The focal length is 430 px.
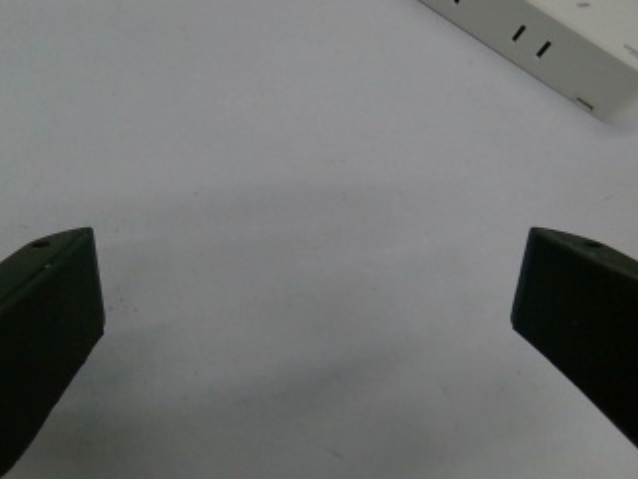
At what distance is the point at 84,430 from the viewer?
0.317ft

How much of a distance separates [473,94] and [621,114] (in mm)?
64

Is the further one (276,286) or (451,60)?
(451,60)

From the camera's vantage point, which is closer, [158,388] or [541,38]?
[158,388]

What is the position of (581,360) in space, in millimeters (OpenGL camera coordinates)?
(48, -22, -84)

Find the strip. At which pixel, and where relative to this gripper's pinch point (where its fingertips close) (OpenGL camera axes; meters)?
(575, 38), offset (0.106, 0.085, -0.077)

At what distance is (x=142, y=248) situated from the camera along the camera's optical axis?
0.394 feet

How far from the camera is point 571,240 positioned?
88 mm

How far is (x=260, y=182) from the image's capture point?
0.141 m

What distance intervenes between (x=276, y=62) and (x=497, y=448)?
0.489 feet

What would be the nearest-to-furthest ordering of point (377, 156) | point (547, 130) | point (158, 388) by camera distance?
1. point (158, 388)
2. point (377, 156)
3. point (547, 130)

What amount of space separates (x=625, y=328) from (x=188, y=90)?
14.0 centimetres

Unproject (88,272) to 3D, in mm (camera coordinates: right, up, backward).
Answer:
(-44, -6, -79)

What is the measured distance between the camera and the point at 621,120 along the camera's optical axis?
206 mm

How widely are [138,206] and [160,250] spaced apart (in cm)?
1.6

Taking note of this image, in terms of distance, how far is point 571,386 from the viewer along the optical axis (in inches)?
5.33

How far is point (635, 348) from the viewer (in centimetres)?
7.5

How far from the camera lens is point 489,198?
16.3 cm
